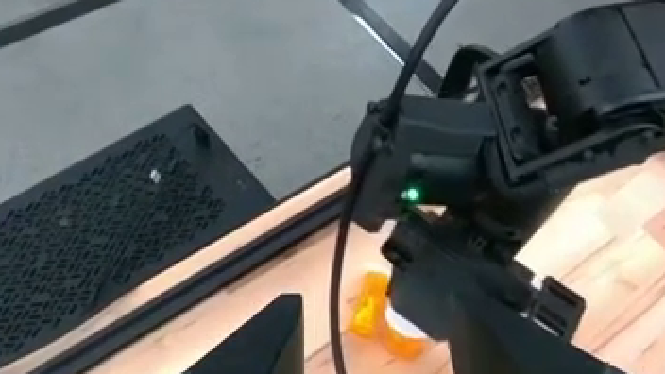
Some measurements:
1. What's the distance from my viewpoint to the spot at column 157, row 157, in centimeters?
94 cm
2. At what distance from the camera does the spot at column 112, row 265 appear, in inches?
33 in
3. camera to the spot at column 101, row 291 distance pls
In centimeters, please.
81 cm
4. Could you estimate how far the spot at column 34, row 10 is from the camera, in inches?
74 in
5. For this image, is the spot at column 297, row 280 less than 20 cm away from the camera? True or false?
False
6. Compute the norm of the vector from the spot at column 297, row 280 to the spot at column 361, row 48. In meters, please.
1.46 m
